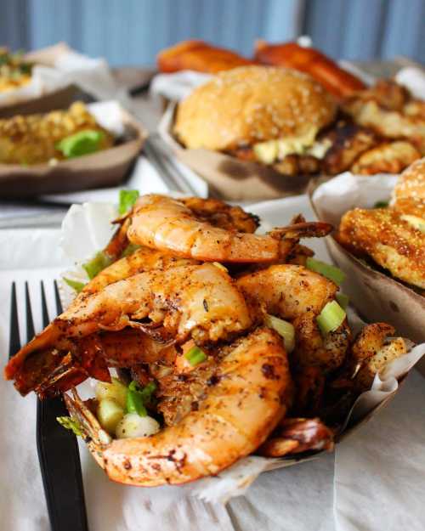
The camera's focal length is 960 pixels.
**Question:** Depth-wise, which is further back, the fried chicken piece located at x=386, y=159 or the fork tine located at x=14, y=324?
**Answer:** That's the fried chicken piece.

**Question:** Compute the depth of the whole shrimp located at x=140, y=302 in camera coordinates. [millimeters]
**Answer:** That's 417mm.

**Question:** From the cardboard serving basket located at x=231, y=170, how far is the fork tine located at x=14, y=324 in millimeters?
**Answer:** Around 193mm.

